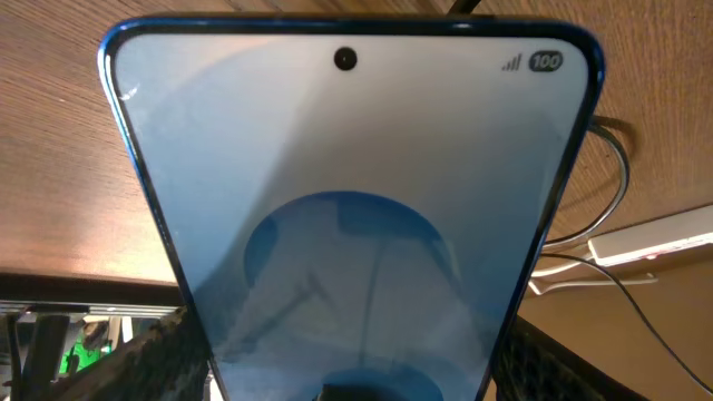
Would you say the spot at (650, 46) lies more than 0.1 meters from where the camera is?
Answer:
yes
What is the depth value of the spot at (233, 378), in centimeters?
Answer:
The distance between the lens and the spot at (233, 378) is 9.5 centimeters.
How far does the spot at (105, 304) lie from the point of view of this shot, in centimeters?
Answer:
The z-distance from the camera to the spot at (105, 304) is 33.9 centimeters.
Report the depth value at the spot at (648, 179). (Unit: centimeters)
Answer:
Looking through the camera, the spot at (648, 179) is about 26.2 centimeters away.
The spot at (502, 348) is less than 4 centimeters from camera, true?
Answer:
no
